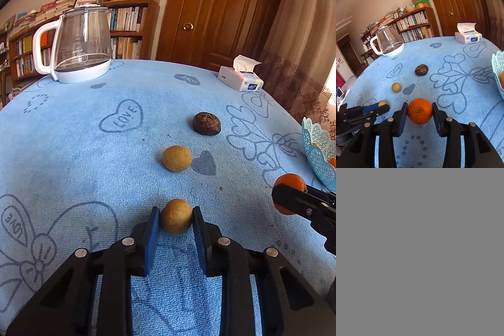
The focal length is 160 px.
Report the depth value at the small tan round fruit near (177, 216).
About 0.109 m from the camera.
Report the depth value at the blue cloth near (74, 160).
About 0.147 m from the camera.
Report the depth value at the dark brown fruit near (206, 123).
About 0.200 m from the camera.
Report the depth value at the spot at pixel (217, 156).
About 0.188 m from the camera.
Report the depth value at the tissue box near (241, 79).
About 0.349 m from the camera.
Report the depth value at the spot at pixel (293, 261).
About 0.104 m from the camera.
Compute the depth of the spot at pixel (223, 43) in camera coordinates.
Around 0.914 m.
Report the depth value at the spot at pixel (188, 98).
Depth: 0.271 m.
